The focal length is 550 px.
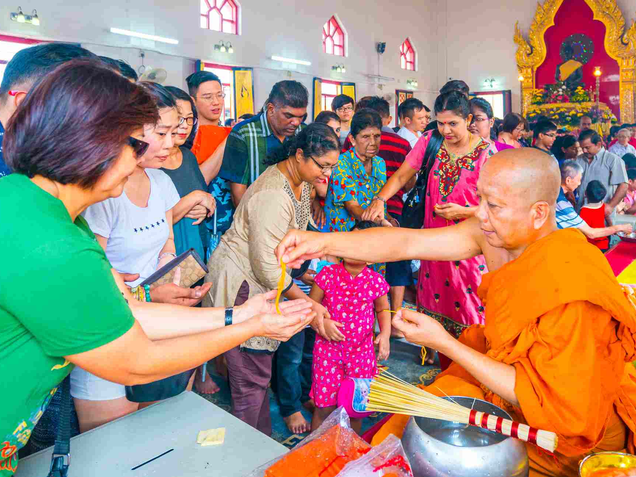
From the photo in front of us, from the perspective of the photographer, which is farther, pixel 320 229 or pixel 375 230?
pixel 320 229

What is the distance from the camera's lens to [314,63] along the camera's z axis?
45.3ft

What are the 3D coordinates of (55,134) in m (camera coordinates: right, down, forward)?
(-0.49, -0.19, 1.05)

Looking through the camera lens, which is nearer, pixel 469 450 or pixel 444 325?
pixel 469 450

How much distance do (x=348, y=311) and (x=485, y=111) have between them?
1865 millimetres

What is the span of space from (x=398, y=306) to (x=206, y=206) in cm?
192

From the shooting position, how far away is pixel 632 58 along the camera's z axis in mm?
14523

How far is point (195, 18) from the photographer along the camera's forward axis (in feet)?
37.0

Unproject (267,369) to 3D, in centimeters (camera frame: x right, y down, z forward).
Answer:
(-23, 60, 253)

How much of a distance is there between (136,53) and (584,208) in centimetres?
849

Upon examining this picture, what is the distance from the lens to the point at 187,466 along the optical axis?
1.30 metres

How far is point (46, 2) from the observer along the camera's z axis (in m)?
9.03

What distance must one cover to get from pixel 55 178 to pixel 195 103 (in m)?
2.89

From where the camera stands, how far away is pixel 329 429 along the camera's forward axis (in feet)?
4.19

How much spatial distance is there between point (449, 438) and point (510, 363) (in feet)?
0.94

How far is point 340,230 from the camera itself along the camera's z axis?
3468 millimetres

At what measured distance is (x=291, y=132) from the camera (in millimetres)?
3409

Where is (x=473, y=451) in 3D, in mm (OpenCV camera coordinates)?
(306, 420, 1068)

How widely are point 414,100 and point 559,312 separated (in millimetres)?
3768

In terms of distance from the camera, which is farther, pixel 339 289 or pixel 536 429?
pixel 339 289

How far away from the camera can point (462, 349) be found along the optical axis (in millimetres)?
1423

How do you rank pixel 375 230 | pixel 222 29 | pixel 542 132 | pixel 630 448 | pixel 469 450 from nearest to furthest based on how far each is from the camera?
pixel 469 450, pixel 630 448, pixel 375 230, pixel 542 132, pixel 222 29

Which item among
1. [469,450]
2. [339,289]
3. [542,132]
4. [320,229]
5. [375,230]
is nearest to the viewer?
[469,450]
